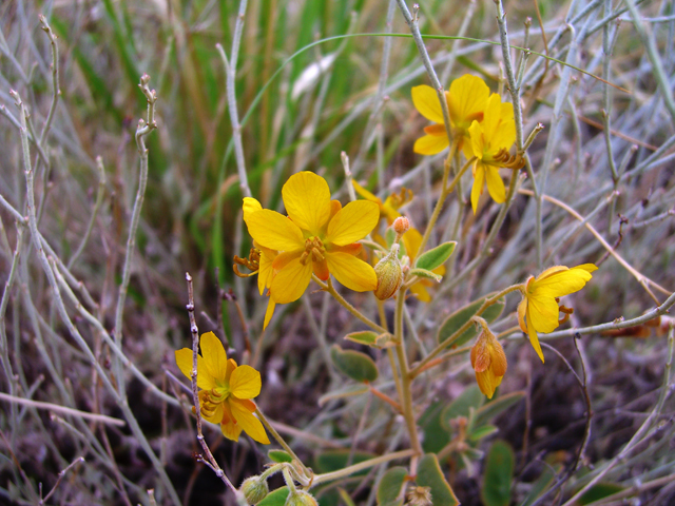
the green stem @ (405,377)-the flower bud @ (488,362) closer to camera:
flower bud
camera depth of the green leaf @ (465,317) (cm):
14.0
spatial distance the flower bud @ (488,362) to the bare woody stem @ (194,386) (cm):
5.3
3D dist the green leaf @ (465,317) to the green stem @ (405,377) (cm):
2.0
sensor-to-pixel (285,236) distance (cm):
11.2
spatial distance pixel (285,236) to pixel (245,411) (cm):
3.4
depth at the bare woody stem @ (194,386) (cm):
10.7
